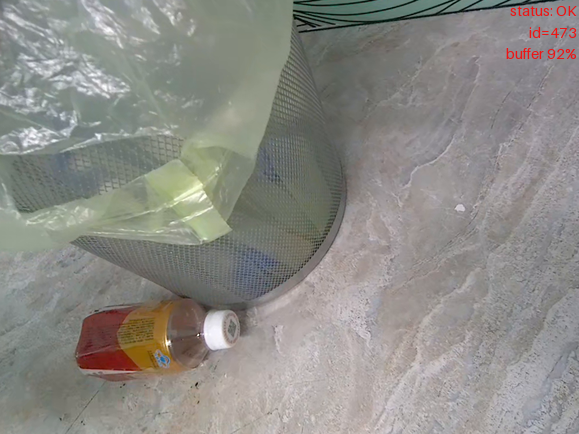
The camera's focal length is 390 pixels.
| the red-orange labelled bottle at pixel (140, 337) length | 13.4 centimetres |
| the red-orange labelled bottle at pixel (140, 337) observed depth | 31.6 centimetres |
